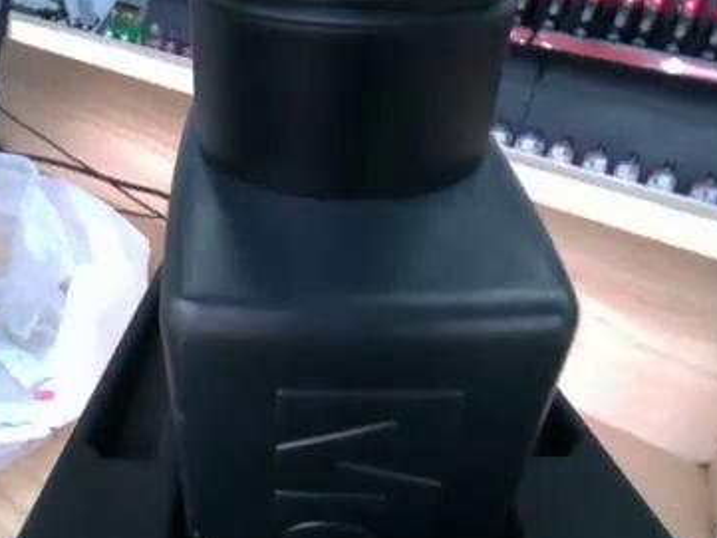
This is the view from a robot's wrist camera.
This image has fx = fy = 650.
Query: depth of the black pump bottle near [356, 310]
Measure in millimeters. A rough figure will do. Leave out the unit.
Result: 56
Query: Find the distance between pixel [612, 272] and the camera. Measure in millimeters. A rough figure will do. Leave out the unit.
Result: 523
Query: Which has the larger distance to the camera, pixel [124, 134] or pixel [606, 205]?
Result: pixel [124, 134]
